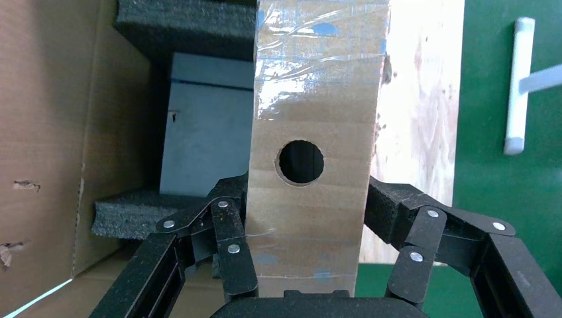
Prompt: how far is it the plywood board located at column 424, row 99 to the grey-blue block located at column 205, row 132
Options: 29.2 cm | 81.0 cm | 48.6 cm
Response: 81.0 cm

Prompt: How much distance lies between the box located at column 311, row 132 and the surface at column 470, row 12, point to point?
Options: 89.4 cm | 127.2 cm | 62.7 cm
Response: 127.2 cm

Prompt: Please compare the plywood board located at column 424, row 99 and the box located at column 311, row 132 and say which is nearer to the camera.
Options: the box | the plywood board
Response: the box

